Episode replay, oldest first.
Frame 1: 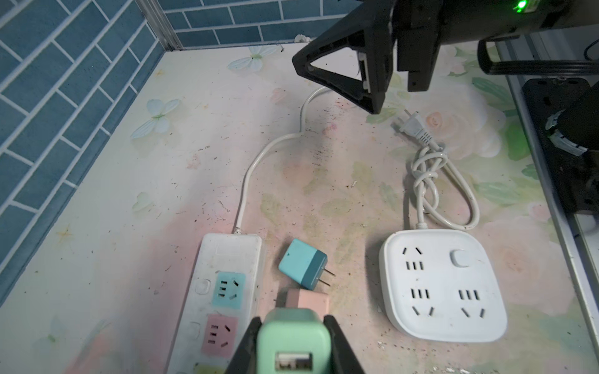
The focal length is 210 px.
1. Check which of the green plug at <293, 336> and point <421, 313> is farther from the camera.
point <421, 313>
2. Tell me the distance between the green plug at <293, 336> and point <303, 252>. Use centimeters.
approx. 17.1 centimetres
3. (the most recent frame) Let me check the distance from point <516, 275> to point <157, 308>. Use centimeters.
approx. 42.2 centimetres
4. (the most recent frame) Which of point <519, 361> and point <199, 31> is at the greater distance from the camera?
point <199, 31>
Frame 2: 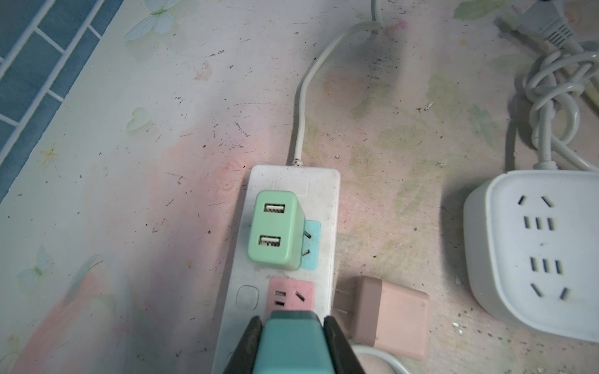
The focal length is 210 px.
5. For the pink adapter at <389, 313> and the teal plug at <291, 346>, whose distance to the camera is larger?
the pink adapter
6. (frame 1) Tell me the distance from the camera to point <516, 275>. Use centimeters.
approx. 22.4 centimetres
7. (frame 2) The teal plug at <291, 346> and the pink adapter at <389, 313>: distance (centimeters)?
approx. 9.9 centimetres
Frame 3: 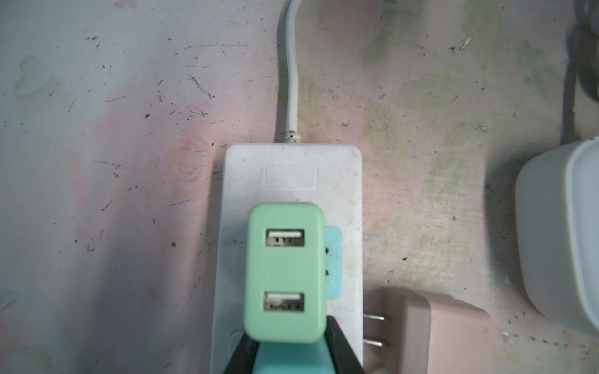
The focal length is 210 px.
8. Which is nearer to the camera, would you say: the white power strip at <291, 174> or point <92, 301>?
the white power strip at <291, 174>
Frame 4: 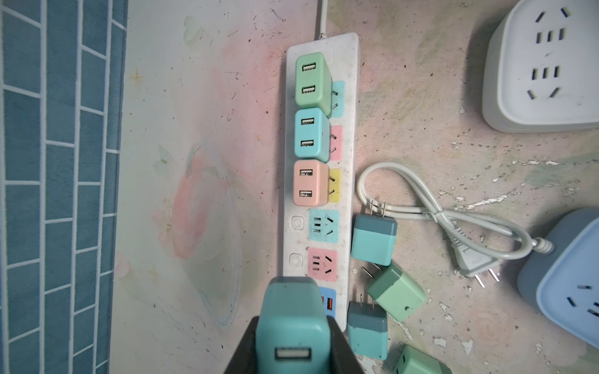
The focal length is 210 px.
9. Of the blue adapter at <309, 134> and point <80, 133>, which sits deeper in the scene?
point <80, 133>
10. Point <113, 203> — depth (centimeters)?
approx. 45.2 centimetres
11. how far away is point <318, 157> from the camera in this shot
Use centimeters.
approx. 19.5 centimetres
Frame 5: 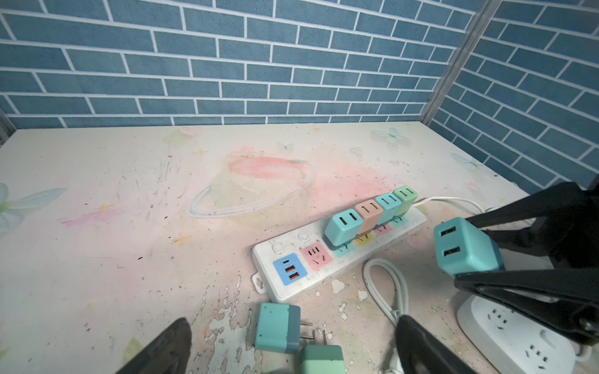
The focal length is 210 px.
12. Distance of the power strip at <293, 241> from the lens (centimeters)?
approx. 29.9 centimetres
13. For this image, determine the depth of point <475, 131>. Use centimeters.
approx. 71.1 centimetres
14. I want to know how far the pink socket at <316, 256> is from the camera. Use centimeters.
approx. 28.8 centimetres
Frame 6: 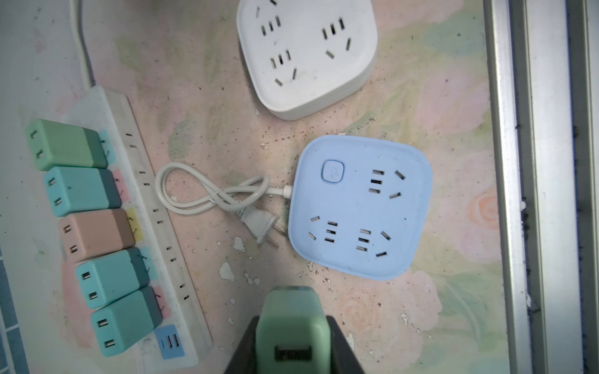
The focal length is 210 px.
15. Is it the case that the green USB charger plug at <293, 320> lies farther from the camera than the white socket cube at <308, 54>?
nope
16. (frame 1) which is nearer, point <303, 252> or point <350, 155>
point <303, 252>
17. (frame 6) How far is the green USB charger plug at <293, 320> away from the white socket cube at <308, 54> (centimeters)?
approx. 16.6 centimetres
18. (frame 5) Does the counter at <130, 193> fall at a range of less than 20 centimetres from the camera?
nope
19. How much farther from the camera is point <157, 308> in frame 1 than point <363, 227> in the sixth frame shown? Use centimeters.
11.4 centimetres
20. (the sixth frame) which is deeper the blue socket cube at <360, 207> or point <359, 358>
point <359, 358>
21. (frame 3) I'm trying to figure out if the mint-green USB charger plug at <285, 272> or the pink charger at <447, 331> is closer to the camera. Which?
the mint-green USB charger plug
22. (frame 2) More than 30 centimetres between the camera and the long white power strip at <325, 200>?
nope
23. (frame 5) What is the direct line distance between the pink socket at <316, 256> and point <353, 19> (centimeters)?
approx. 57.8 centimetres
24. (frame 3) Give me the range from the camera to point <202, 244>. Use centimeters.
approx. 14.7 centimetres
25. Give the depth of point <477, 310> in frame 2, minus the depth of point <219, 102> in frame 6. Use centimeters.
-6.3 centimetres
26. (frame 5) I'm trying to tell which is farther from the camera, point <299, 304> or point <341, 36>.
point <341, 36>
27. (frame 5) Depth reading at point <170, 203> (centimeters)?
approx. 35.5 centimetres
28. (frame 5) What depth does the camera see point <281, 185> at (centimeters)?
approx. 42.7 centimetres
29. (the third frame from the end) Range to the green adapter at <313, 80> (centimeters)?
approx. 18.2 centimetres
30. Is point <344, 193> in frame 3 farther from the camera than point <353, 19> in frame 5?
nope
